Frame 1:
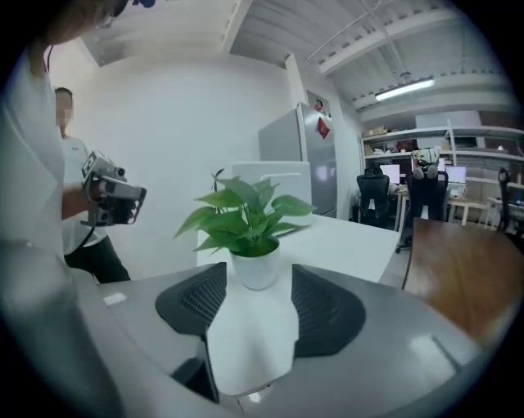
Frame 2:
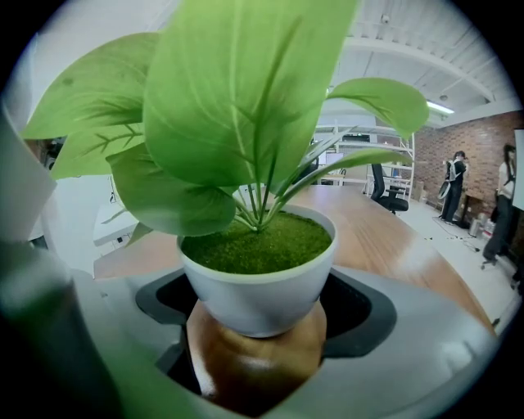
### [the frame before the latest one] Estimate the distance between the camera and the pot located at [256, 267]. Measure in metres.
0.190 meters

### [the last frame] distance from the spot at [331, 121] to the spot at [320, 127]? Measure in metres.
1.369 meters

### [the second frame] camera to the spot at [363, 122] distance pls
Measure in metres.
2.668 meters

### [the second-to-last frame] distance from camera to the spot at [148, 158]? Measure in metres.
0.825 meters

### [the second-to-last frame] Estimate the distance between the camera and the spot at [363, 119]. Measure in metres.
2.290 meters

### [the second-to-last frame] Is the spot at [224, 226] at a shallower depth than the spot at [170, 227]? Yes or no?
yes

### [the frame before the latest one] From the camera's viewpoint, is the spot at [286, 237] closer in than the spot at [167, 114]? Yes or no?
yes

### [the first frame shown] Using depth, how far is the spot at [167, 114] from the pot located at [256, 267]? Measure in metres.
1.422 meters

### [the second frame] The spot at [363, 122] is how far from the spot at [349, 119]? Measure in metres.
0.476 meters

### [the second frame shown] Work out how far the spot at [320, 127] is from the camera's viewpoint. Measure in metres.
2.408 meters

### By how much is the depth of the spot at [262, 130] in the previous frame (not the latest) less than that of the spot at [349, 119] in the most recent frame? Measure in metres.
1.737 meters

